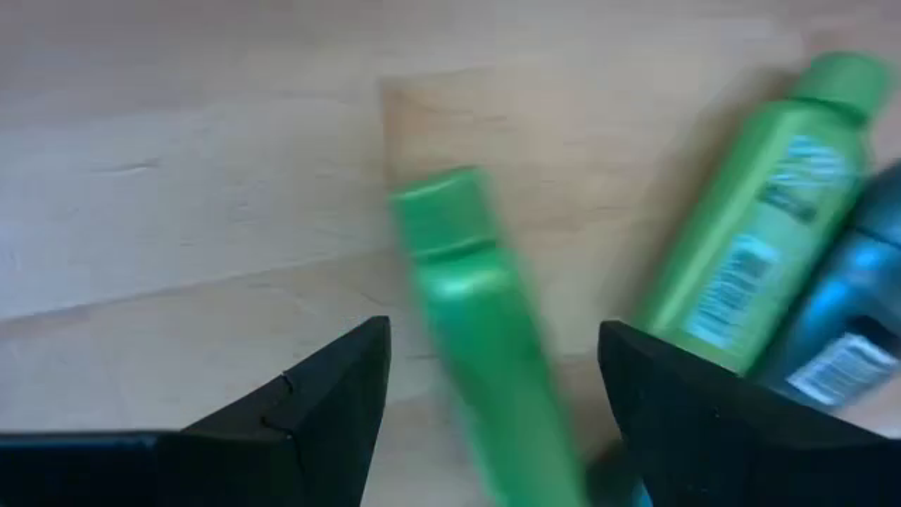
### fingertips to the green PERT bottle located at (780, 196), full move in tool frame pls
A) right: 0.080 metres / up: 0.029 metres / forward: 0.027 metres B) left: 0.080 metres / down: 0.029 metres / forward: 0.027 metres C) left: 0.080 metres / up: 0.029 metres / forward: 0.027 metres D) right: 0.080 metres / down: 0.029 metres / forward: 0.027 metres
A

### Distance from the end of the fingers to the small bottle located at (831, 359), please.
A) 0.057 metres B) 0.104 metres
B

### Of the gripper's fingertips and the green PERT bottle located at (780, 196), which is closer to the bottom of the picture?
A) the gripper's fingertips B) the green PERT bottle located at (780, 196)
A

